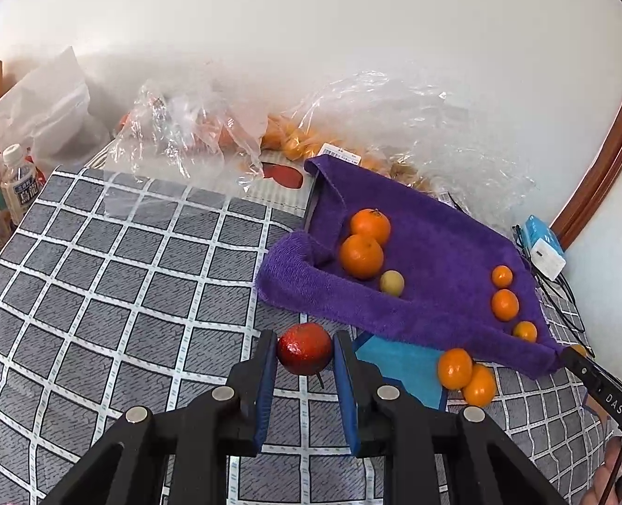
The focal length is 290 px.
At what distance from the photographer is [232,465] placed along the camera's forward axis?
0.126m

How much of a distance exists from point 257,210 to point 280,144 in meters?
0.165

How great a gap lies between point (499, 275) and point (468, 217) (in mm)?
97

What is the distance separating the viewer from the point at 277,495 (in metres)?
0.118

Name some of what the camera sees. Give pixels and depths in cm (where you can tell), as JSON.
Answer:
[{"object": "purple towel-lined tray", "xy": [439, 240], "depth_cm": 35.6}, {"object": "water bottle", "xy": [20, 185]}, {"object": "dark red fruit", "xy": [304, 348], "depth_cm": 10.4}]

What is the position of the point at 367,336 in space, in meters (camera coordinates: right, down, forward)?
(0.046, 0.067, 0.222)

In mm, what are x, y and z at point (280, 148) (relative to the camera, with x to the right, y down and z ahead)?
(-44, -153, 400)

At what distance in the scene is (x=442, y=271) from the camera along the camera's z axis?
0.311 m

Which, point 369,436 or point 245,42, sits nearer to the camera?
point 369,436

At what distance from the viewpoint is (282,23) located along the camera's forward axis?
0.335m

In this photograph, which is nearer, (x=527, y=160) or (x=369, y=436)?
(x=369, y=436)

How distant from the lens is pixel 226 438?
0.194ft

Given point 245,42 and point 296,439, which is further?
point 245,42

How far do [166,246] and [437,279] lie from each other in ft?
0.907

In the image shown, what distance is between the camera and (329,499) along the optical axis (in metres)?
0.123

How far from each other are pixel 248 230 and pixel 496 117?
49.3 cm

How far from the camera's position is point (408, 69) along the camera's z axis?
378mm

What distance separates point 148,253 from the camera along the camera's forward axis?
208mm
